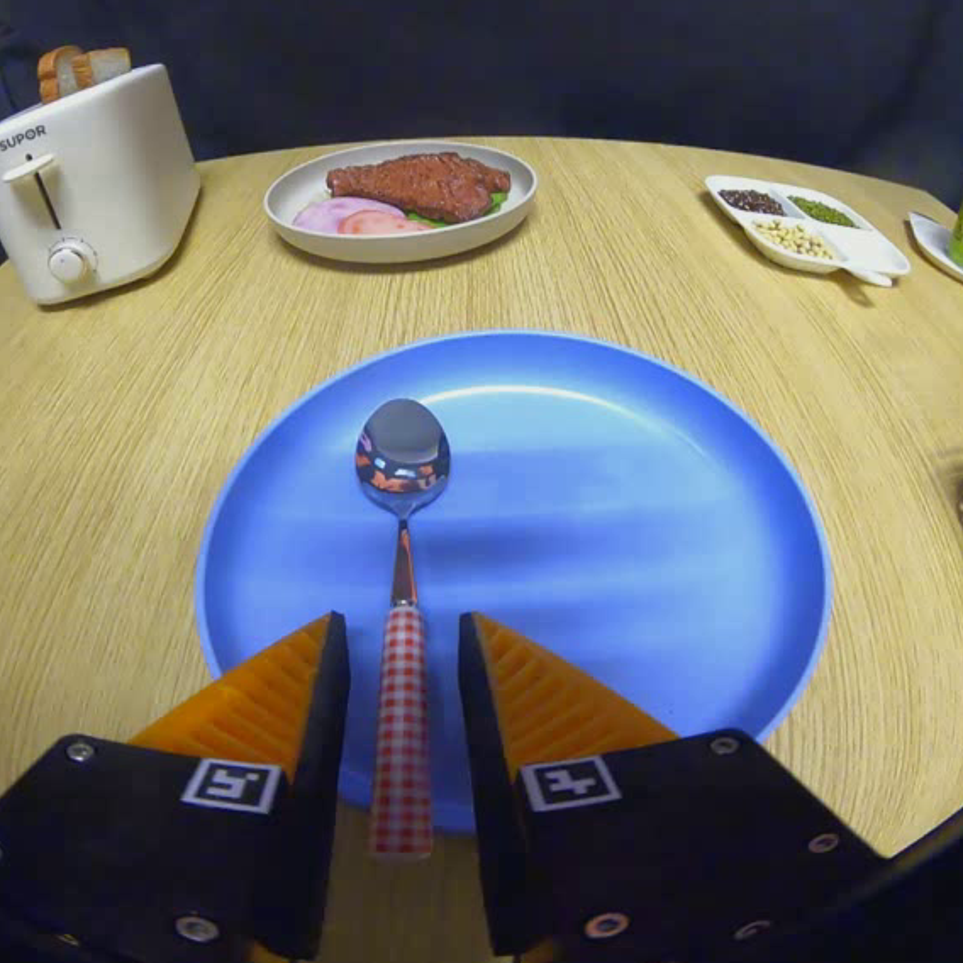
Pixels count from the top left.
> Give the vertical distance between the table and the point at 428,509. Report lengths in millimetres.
0 mm
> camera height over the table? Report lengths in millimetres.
177 mm
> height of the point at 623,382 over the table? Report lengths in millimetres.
17 mm
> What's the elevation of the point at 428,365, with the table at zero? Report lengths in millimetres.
18 mm
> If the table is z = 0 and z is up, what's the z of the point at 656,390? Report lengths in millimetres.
19 mm
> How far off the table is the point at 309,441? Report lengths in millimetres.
16 mm
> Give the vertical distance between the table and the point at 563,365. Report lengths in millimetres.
17 mm
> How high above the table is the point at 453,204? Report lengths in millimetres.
22 mm
